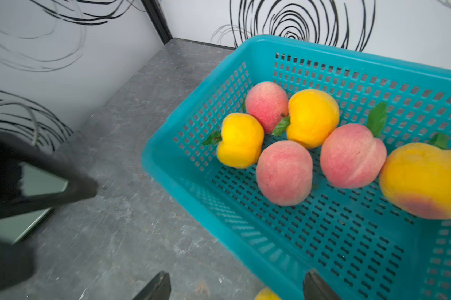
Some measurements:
1. In the image, does the pink peach at column 266, row 99 appear up or down from the pink-red fuzzy toy peach at column 286, row 164? Return JSON.
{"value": "up"}
2. With this view, which vertical direction should the gripper go to line up with the green leaf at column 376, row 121? Return JSON.
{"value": "up"}
3. Which way — right or left — should the gripper move to line up with the pink peach at column 266, row 99? Return JSON.
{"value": "right"}
